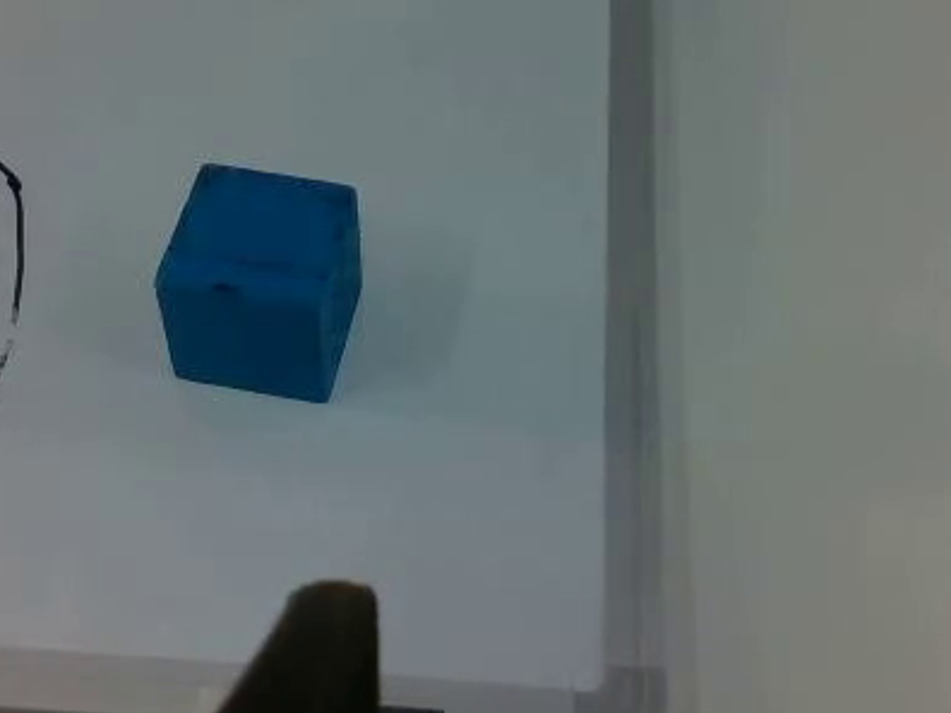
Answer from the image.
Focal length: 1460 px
Looking at this photo, what's the depth of the blue cube?
[1] 43 centimetres
[2] 193 centimetres
[3] 91 centimetres
1

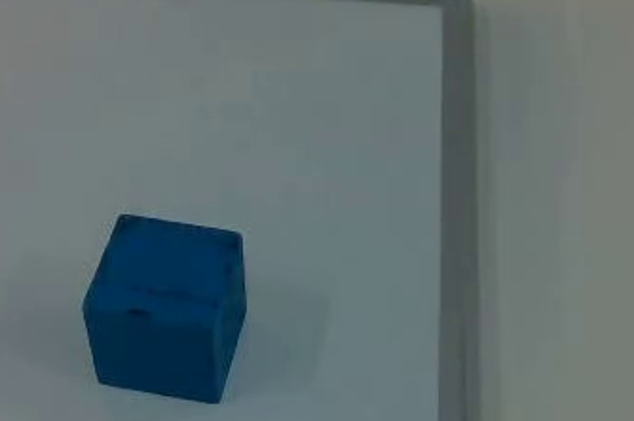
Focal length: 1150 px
Looking at this photo, what's the depth of the blue cube?
[1] 43 centimetres
[2] 25 centimetres
[3] 15 centimetres
1

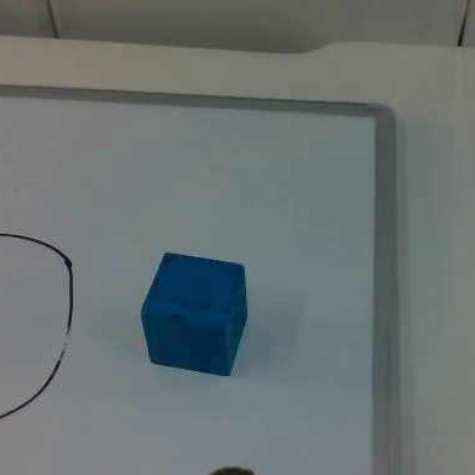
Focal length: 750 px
Looking at this photo, what's the depth of the blue cube?
[1] 43 centimetres
[2] 74 centimetres
1

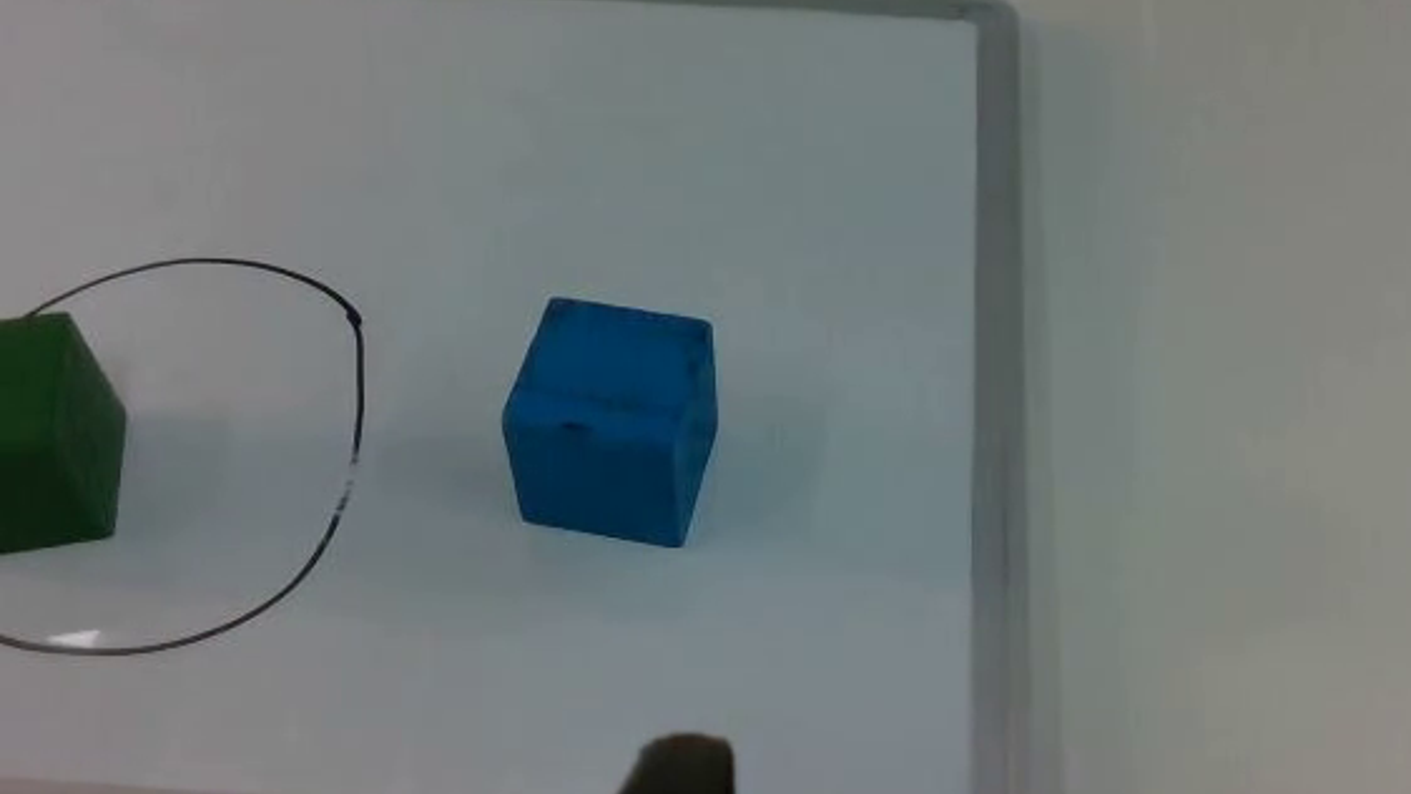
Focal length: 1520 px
Looking at this photo, what's the depth of the blue cube located at [611, 418]?
[1] 13 centimetres
[2] 42 centimetres
[3] 24 centimetres
2

